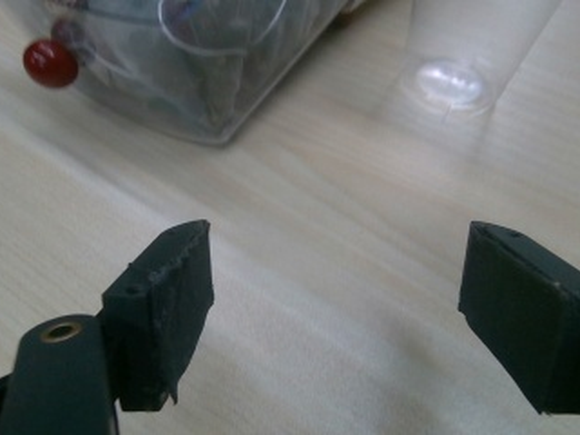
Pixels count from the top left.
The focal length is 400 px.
Q1. Does the point at (423,38) fall at a range of less than 20 cm from the camera?
A1. Yes

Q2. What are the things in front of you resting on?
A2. They are resting on a pale, flat surface that looks like a wooden tabletop.

Q3. How far off is the red knob located at (51,62) from whoever took this picture? Round it.
A3. Somewhere near 14 cm.

Q4. Find the depth of the point at (566,223). Round it.
A4. It's 15 cm away.

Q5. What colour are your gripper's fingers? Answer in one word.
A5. Black

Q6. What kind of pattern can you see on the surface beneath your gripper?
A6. A faint wood grain

Q7. Compute the depth of the point at (6,234) in camera coordinates. Round it.
A7. The depth is 14 cm.

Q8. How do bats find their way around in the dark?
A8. Many bats use echolocation, making high-pitched sounds and listening for the echoes.

